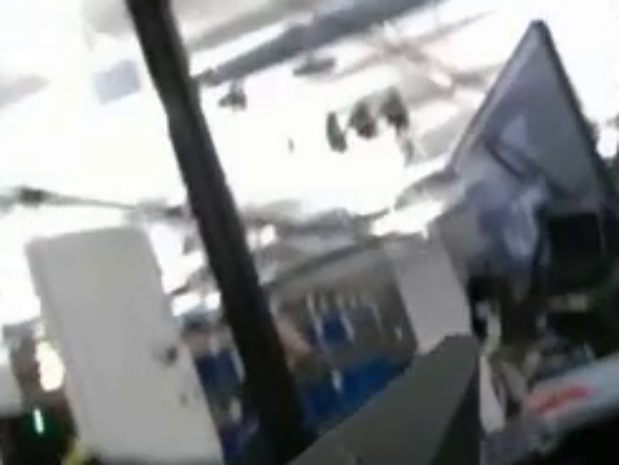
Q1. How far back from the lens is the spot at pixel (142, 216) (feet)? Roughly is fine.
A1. 15 ft

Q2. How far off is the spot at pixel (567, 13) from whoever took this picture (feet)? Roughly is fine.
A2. 13 ft

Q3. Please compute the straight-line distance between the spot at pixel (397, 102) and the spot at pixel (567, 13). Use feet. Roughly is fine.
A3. 4 ft

